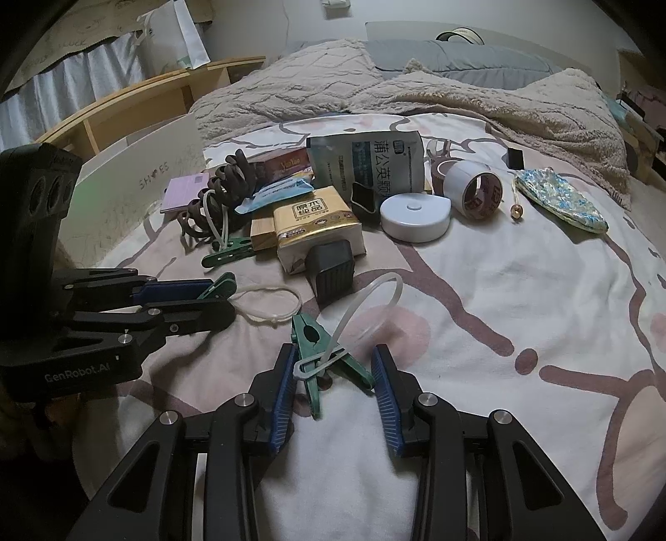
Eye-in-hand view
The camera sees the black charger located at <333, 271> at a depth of 134 millimeters.
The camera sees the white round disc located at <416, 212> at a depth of 170 millimeters.
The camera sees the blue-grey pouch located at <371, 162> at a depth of 188 millimeters.
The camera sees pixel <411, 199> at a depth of 184 millimeters.
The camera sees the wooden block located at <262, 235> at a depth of 167 millimeters.
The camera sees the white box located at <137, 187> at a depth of 271 millimeters.
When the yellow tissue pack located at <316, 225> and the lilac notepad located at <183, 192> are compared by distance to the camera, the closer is the yellow tissue pack.
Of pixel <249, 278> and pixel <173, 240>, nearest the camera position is pixel <249, 278>.
